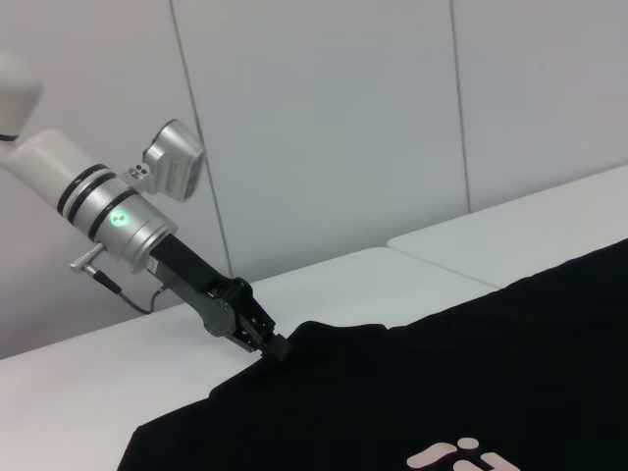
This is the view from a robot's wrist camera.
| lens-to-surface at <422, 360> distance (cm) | 51.2 |
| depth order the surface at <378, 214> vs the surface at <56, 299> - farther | surface at <378, 214> |
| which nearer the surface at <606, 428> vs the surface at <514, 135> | surface at <606, 428> |
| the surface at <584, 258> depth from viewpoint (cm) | 68.2 |
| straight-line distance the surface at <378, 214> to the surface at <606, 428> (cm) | 54.7 |
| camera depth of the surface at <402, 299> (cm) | 65.8 |
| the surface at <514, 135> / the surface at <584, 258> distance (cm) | 34.1 |
